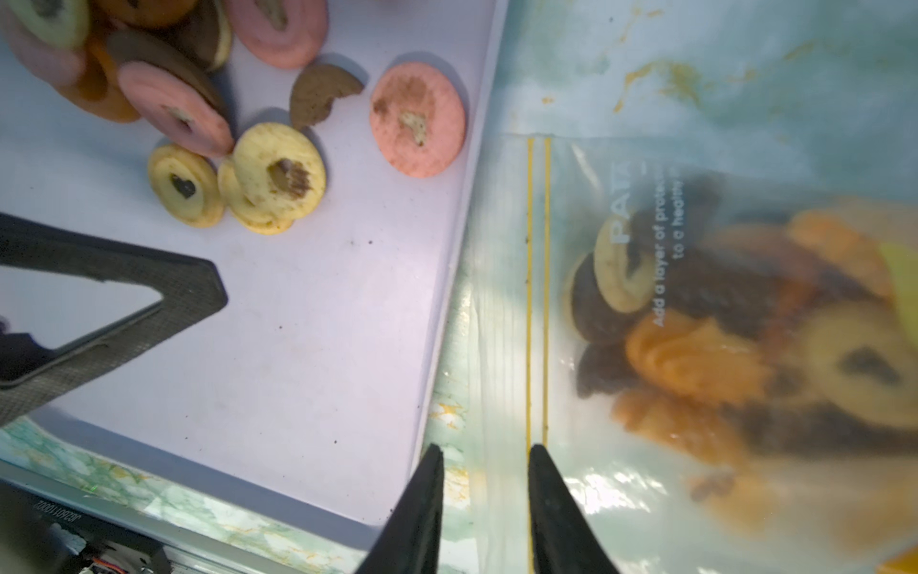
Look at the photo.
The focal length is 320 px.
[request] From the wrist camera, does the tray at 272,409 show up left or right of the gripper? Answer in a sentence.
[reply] To bring the tool in line with the tray at 272,409, nudge it left.
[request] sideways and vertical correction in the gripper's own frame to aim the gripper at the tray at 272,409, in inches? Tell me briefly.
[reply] Move 4.6 inches left and 2.1 inches down.
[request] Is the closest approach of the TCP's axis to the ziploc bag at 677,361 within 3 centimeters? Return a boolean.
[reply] false
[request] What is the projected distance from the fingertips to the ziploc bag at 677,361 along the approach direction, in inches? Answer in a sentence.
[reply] For the fingertips to be even with the ziploc bag at 677,361, the arm must advance 0.6 inches.
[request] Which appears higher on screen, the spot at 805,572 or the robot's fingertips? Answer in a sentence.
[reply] The robot's fingertips are higher in the photo.
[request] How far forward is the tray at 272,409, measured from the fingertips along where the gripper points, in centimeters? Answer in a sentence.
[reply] Measured along the approach axis, the fingertips are short of the tray at 272,409 by 6.7 centimeters.
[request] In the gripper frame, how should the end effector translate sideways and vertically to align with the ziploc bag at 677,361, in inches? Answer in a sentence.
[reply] It's 2.4 inches right and 0.9 inches up in the gripper's frame.
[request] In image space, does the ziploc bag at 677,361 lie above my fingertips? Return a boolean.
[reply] True.
